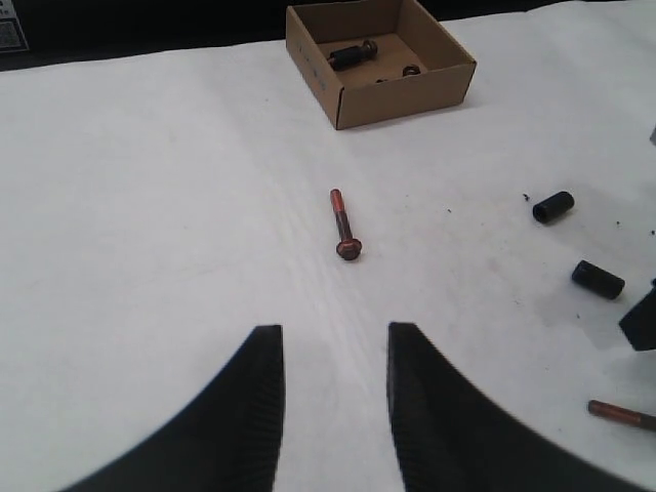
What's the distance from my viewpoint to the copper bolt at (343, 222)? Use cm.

40.7 cm.

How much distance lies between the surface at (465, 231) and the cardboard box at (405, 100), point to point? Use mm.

151 mm.

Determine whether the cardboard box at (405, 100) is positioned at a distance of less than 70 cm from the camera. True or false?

True.

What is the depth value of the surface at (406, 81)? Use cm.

47.8 cm.

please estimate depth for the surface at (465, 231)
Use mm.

427 mm.

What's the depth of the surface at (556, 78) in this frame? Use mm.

595 mm.

